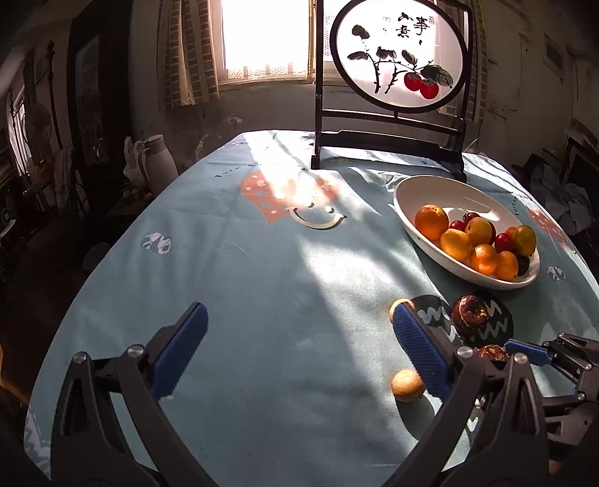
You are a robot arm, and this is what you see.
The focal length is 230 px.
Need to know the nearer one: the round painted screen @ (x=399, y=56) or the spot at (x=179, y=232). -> Comparing the round painted screen @ (x=399, y=56) with the spot at (x=179, y=232), the nearer to the camera is the spot at (x=179, y=232).
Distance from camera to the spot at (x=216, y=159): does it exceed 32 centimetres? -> yes
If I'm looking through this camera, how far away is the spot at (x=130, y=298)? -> The z-distance from the camera to the spot at (x=130, y=298) is 19.4 centimetres.
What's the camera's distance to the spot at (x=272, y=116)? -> Relative to the camera, the spot at (x=272, y=116) sits at a depth of 100.2 centimetres.
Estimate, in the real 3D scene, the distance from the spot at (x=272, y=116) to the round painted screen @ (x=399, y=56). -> The vector from the spot at (x=272, y=116) to the round painted screen @ (x=399, y=56) has a length of 77.6 centimetres.
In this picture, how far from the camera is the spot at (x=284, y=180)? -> Looking through the camera, the spot at (x=284, y=180) is about 37.8 centimetres away.
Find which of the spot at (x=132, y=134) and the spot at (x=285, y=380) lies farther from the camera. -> Looking at the spot at (x=132, y=134) and the spot at (x=285, y=380), the one further back is the spot at (x=132, y=134).
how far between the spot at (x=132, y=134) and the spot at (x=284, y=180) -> Straight-line distance, the spot at (x=132, y=134) to the spot at (x=284, y=180): 137.9 centimetres.
